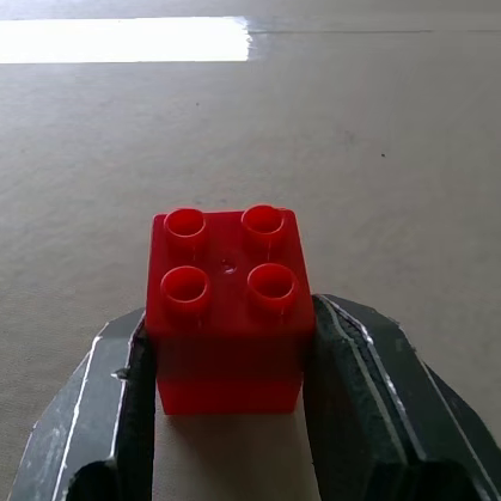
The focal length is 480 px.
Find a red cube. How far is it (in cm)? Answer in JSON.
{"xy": [228, 301], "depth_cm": 8.5}
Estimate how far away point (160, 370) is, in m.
0.090
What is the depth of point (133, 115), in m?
0.184
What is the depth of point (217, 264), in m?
0.090
